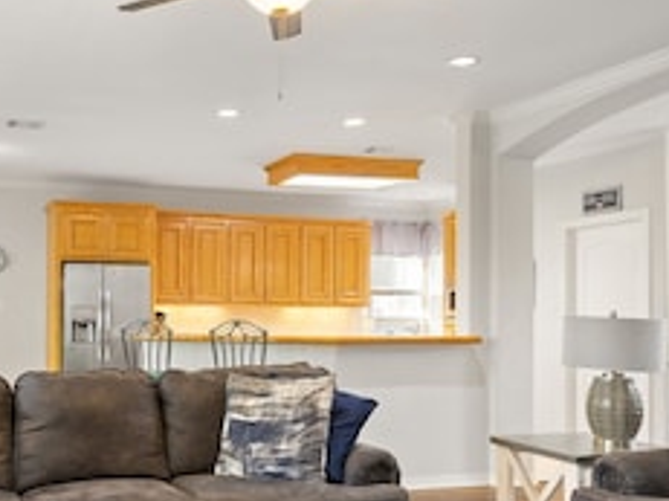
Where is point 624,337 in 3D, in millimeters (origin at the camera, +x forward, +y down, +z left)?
(3796, 383, -1182)

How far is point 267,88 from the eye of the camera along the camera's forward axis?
5.02 m

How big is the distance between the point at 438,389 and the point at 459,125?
5.84 ft

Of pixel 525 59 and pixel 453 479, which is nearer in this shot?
pixel 525 59

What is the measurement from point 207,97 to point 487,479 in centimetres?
308

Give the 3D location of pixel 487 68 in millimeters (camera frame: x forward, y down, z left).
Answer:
(4839, -972, -779)

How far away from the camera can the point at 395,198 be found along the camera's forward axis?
957 centimetres

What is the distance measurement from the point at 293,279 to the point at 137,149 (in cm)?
282

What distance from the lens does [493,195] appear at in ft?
19.2

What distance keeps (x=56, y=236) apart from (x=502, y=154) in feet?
13.4

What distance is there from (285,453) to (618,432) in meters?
1.52

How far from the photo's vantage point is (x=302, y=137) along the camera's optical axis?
646cm

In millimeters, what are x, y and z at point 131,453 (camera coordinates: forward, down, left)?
(3285, 833, 839)

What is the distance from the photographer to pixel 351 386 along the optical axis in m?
5.34

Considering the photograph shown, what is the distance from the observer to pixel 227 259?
28.1 feet

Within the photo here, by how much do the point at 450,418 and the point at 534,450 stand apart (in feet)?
5.93

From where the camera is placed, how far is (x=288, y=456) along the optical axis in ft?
11.0

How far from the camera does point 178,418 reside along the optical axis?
11.3ft

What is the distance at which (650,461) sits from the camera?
344 centimetres
